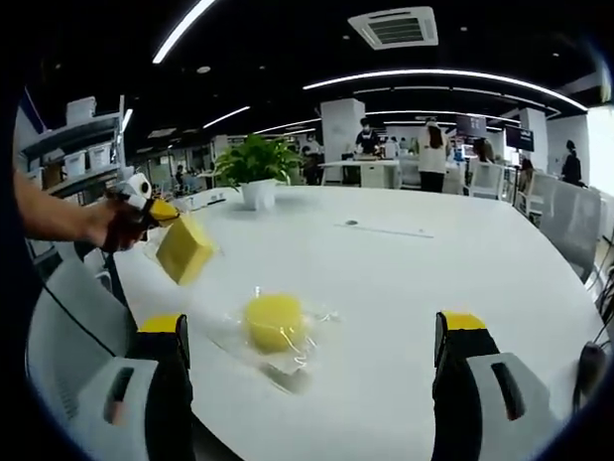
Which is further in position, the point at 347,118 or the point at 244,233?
the point at 347,118

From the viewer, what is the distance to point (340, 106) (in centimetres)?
505.2

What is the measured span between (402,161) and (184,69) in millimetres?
3817

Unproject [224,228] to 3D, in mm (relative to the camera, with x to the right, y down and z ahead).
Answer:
(-295, -8, 710)

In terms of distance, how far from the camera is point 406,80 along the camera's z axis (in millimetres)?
3478

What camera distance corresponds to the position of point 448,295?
0.898 feet

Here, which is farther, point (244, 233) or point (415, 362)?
point (244, 233)

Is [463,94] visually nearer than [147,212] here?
No

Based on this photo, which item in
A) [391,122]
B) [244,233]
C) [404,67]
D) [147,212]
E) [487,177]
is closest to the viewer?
[147,212]

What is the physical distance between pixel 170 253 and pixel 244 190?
0.644 meters

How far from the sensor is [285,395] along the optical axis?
0.170 metres

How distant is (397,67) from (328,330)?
13.954 ft

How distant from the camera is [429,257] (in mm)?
390

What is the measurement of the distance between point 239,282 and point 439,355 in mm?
375

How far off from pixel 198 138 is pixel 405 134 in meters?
6.523

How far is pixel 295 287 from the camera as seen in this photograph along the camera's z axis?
0.361 metres

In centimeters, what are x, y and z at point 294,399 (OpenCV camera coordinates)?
(-1.5, 17.8, 16.5)

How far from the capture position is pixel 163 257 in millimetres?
254

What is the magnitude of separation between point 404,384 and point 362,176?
3.222 metres

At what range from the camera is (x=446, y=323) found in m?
0.077

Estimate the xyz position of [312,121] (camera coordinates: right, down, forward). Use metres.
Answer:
(0.161, -3.166, 5.515)

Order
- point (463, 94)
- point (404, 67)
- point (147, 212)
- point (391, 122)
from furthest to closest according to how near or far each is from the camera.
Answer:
point (391, 122)
point (463, 94)
point (404, 67)
point (147, 212)

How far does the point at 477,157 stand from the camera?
1.822 meters
